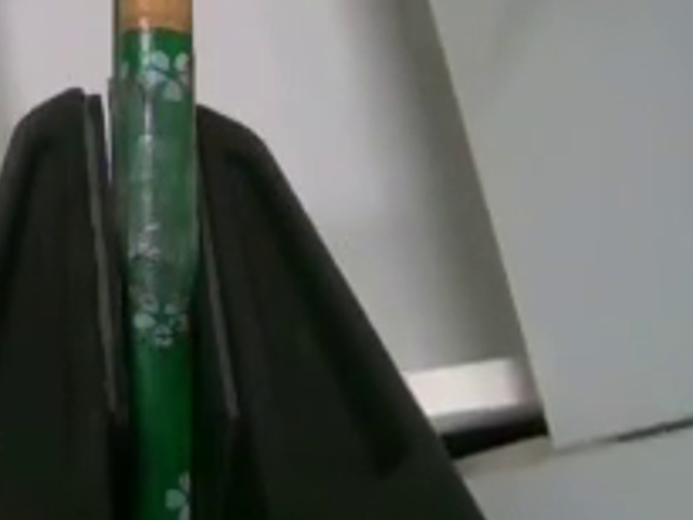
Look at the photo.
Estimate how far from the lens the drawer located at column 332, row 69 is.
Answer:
about 63.1 centimeters
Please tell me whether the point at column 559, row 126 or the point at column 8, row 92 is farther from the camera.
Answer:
the point at column 8, row 92
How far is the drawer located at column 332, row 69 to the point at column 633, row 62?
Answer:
about 32.9 centimeters
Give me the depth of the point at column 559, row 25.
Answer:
about 35.2 centimeters
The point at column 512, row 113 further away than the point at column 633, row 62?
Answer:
yep
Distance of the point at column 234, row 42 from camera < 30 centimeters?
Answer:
nope
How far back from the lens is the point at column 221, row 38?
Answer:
about 62.1 centimeters
